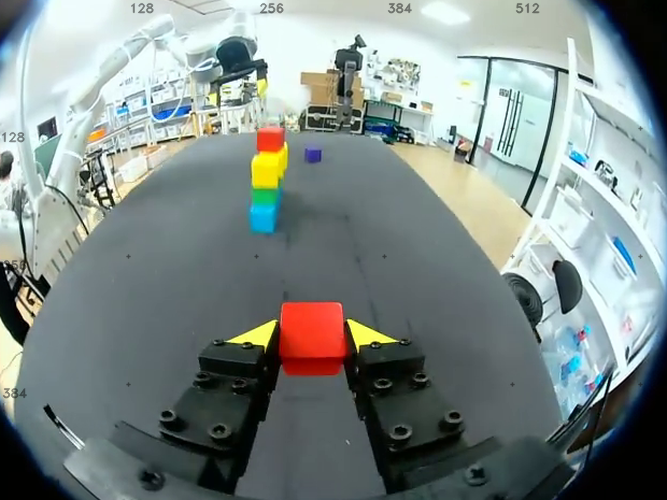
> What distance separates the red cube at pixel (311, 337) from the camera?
~9 centimeters
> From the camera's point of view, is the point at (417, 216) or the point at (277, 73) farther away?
the point at (277, 73)
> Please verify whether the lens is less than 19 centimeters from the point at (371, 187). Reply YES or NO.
NO
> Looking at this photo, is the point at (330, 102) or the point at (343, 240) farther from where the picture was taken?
the point at (330, 102)
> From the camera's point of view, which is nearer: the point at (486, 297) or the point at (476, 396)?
the point at (476, 396)
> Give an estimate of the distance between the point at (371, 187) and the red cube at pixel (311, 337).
~37 centimeters
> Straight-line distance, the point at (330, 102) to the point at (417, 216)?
~377 centimeters
